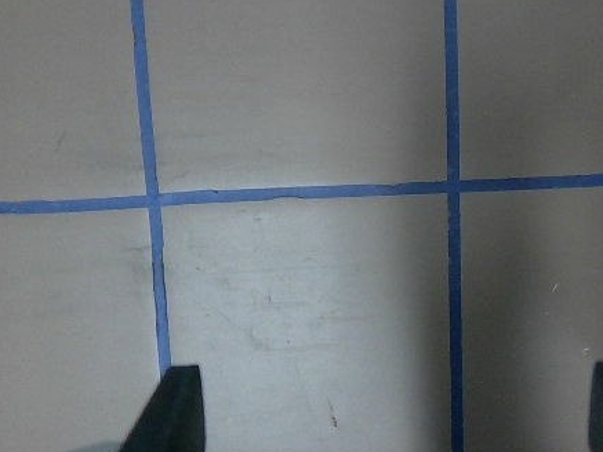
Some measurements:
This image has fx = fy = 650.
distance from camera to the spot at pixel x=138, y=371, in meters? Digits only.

0.537

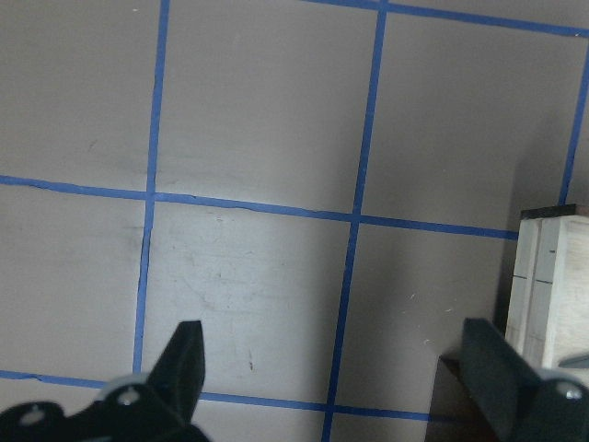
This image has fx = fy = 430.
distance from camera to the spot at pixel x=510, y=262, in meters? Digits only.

0.505

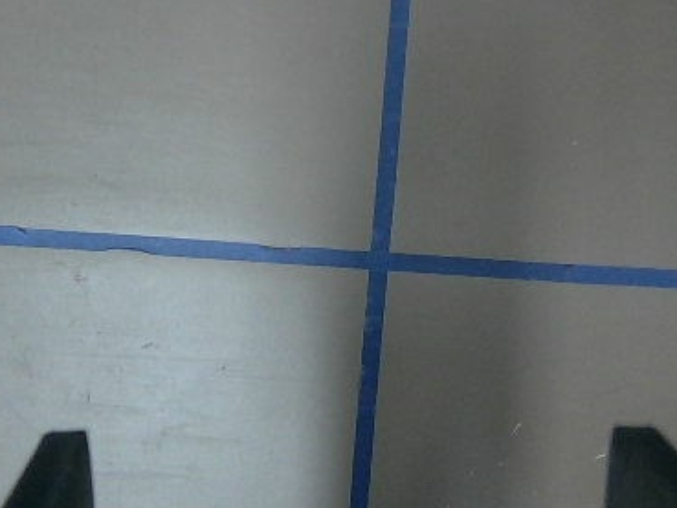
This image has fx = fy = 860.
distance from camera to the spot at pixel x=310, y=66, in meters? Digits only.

0.427

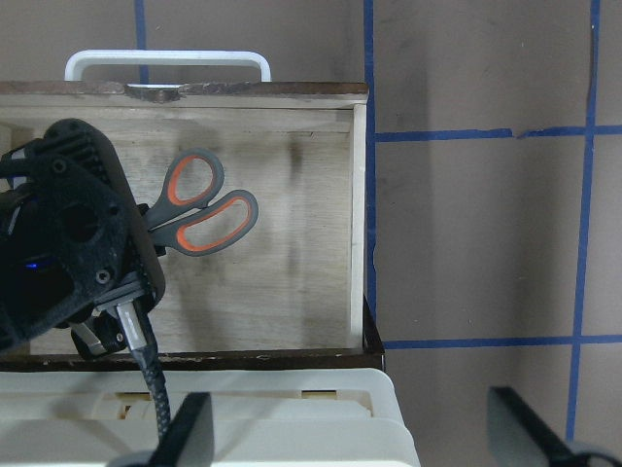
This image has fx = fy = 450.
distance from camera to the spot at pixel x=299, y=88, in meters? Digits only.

0.323

